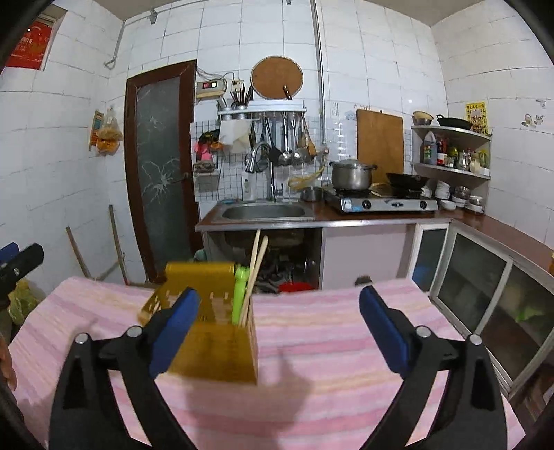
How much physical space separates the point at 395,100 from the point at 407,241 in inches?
45.70

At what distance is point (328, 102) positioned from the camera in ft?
4.36

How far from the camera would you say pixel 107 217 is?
1.41m

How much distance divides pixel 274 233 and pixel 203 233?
14.05 inches

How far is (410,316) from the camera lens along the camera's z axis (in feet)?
1.13

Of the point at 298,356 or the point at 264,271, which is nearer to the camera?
the point at 298,356

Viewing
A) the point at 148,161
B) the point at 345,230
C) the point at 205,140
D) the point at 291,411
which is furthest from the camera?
the point at 148,161

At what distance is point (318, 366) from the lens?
0.28 m

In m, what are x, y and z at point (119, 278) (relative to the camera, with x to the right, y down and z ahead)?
(-1.440, 0.459, 1.507)

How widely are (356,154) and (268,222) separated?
3.100 ft

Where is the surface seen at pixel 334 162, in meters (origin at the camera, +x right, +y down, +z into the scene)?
(0.335, -0.381, 1.182)

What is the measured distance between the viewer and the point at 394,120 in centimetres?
136.5

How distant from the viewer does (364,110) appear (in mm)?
1340

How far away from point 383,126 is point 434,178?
0.66m

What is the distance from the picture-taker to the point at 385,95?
1312 millimetres

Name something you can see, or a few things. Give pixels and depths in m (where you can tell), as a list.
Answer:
- pink striped tablecloth (328, 345): 0.315 m
- green frog-handled fork (239, 297): 0.273 m
- steel sink counter (262, 212)
- pot (352, 176): 1.107 m
- dark door (159, 167): 1.425 m
- yellow slotted utensil holder (214, 350): 0.229 m

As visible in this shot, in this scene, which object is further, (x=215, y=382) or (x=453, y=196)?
(x=453, y=196)

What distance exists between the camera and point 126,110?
1.22 metres
